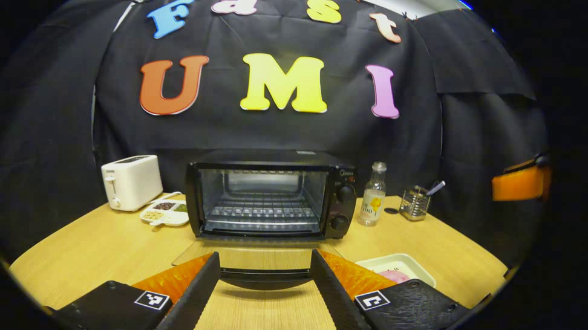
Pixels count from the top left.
- How far into the scene is the electric oven @ (271, 199), counting from the camera? I need it in cm.
- 52.2 cm
- the depth at the surface at (359, 301)? I need it in cm.
- 6.3 cm
- Is the white toaster @ (132, 182) nearer than 30 cm to the camera or not?
- no
- Say which is nearer to the lens: the surface at (209, 182) or the surface at (228, 100).
- the surface at (209, 182)
